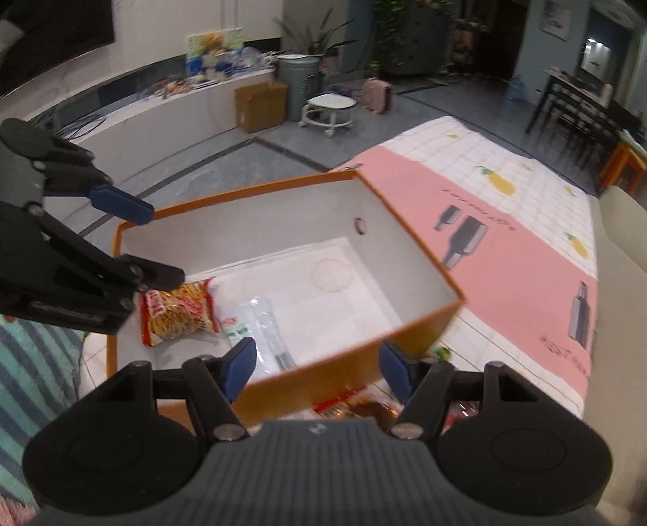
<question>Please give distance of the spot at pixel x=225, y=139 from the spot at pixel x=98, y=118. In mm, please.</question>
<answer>That's roughly 732 mm.</answer>
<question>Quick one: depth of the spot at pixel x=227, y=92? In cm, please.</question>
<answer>Around 138.8 cm.</answer>
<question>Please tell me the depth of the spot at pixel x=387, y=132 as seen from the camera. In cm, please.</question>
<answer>Maybe 167.8 cm.</answer>
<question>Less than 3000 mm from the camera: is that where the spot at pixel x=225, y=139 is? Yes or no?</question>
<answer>yes</answer>
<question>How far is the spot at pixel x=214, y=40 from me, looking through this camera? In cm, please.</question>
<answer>I'd say 125.4 cm.</answer>
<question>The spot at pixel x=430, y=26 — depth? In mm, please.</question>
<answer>Depth: 2296 mm.</answer>
